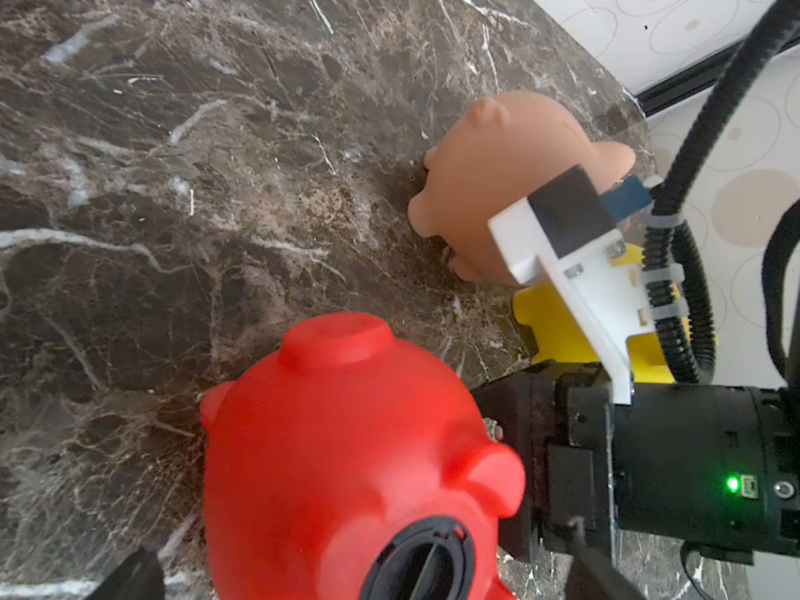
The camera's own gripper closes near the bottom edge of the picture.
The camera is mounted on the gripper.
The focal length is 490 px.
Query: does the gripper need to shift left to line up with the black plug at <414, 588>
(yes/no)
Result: No
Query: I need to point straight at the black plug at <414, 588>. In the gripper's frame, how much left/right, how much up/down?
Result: Right 1.4 cm, then down 3.4 cm
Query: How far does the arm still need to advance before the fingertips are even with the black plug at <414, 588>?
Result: 2.1 cm
